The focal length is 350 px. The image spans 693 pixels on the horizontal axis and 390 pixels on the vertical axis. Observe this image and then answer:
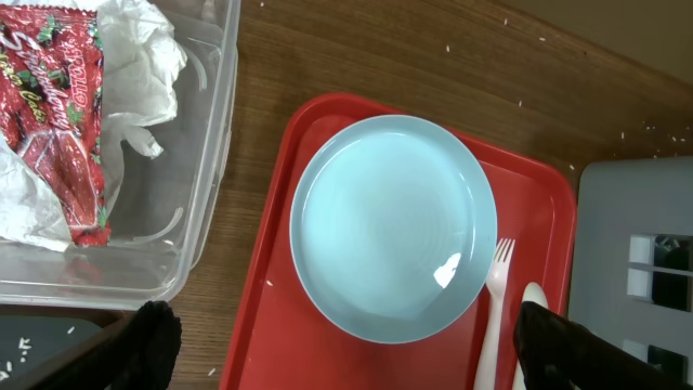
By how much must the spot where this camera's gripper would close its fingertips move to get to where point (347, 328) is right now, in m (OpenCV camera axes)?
(0.001, 0.070, 0.179)

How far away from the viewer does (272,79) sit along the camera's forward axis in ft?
0.935

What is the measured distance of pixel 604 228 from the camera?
0.343 metres

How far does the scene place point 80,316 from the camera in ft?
0.774

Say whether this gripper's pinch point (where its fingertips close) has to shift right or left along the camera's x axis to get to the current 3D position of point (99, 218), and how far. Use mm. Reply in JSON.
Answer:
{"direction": "left", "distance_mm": 152}

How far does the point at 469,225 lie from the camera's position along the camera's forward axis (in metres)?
0.319

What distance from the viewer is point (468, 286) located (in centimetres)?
30.7

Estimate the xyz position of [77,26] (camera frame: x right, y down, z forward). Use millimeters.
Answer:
(-149, -94, 192)

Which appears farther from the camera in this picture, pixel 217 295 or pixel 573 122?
pixel 573 122

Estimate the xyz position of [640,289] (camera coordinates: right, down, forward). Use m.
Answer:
(0.260, 0.083, 0.308)

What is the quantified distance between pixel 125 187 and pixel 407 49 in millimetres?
260

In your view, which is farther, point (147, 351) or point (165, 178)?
point (165, 178)

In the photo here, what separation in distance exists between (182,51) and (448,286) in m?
0.282

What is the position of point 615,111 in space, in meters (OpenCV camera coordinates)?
(0.304, -0.096, 0.394)

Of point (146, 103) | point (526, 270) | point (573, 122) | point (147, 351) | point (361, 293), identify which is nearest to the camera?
point (147, 351)

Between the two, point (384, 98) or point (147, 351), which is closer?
point (147, 351)

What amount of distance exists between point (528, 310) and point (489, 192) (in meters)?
0.239

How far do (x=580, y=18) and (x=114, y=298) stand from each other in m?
0.509

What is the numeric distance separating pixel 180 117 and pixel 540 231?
34.6 cm

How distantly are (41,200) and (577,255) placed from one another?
0.456m

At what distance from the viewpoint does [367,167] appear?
0.298 m

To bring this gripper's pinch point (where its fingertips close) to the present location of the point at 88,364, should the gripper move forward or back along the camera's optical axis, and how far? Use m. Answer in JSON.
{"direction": "back", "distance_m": 0.031}

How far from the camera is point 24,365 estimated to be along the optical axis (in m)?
0.226

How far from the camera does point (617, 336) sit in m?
0.318

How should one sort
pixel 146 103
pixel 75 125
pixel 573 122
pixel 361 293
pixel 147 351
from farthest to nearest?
pixel 573 122, pixel 361 293, pixel 146 103, pixel 75 125, pixel 147 351

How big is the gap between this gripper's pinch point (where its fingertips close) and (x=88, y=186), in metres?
0.197

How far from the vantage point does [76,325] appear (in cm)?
23.4
